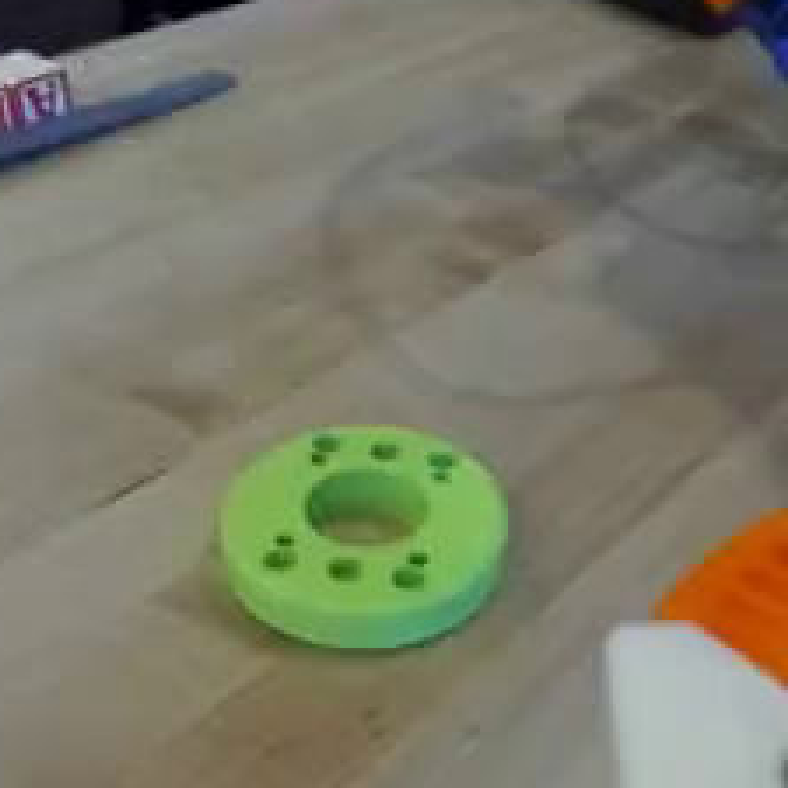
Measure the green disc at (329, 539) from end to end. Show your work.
Actual size ≈ 8.5 cm
Edges: (222, 539), (506, 539)
Apparent size = 506 - 222 = 284 px
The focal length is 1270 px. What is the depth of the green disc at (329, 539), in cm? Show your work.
Depth = focal length * actual size / apparent size = 1270 * 8.5 / 284 = 38.0 cm
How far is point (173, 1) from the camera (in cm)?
279.7
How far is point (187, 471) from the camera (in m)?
0.434
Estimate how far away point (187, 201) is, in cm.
58.1
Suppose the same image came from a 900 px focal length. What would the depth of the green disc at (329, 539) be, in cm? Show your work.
Depth = focal length * actual size / apparent size = 900 * 8.5 / 284 = 26.9 cm
